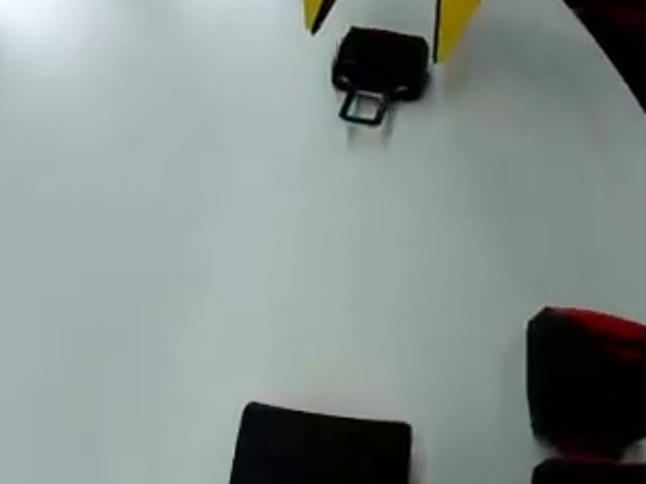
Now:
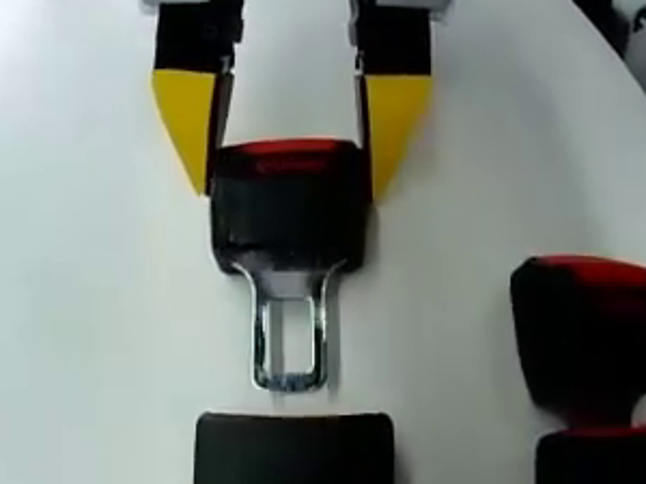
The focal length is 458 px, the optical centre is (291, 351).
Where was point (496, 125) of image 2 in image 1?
[531, 184]
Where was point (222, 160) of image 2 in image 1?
moved
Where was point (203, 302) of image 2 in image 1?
[254, 309]
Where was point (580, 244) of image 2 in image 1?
[594, 299]
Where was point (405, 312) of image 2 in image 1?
[431, 342]
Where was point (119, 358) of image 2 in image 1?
[171, 348]
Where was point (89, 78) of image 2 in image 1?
[165, 89]
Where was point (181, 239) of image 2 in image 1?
[240, 251]
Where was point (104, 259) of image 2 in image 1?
[167, 258]
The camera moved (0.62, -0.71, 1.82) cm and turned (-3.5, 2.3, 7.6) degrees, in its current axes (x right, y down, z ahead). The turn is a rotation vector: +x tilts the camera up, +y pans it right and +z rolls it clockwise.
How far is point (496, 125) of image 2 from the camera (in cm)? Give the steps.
In image 1: (531, 184)
Lens distortion: too large to triangulate
Estimated depth ≈ 16.5 cm
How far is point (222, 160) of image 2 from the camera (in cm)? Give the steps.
In image 1: it moved, so can't triangulate
Estimated depth ≈ 13.7 cm
